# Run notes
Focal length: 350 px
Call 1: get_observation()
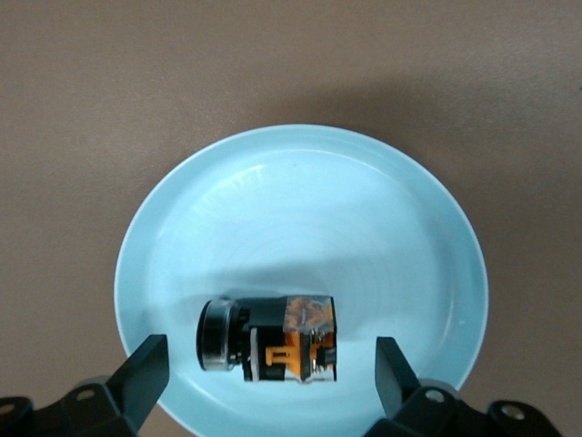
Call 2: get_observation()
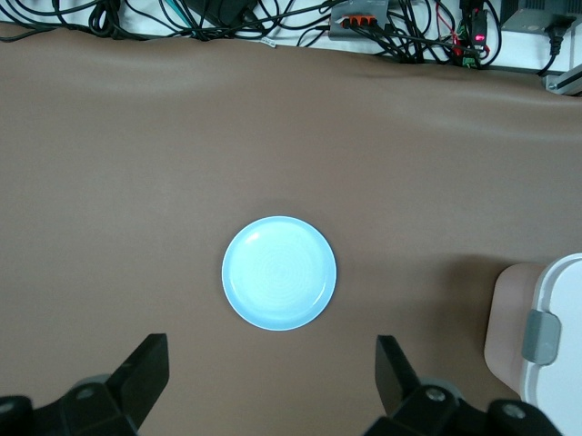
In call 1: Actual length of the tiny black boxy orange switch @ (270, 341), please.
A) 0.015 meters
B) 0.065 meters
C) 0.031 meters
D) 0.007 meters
B
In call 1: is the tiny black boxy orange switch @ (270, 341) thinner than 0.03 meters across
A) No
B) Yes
A
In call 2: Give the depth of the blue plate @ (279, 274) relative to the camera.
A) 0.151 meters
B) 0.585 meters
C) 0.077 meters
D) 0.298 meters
B
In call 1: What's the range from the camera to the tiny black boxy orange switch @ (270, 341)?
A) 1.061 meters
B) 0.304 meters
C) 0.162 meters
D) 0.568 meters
C
